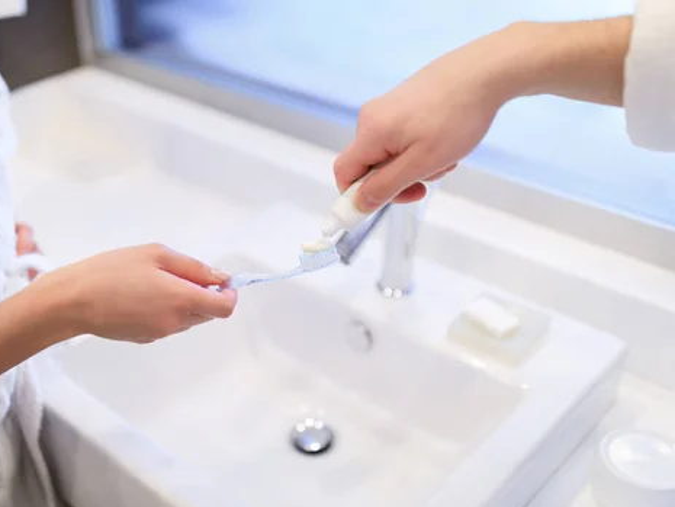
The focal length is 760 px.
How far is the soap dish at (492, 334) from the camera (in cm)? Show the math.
Opposite edges: (460, 310), (541, 342)
Real size ≈ 9.2 cm
Size in pixels = √((541 - 460)² + (342 - 310)²) = 87 px
Depth = focal length · real size / size in pixels = 760 · 9.2 / 87 = 80.4 cm
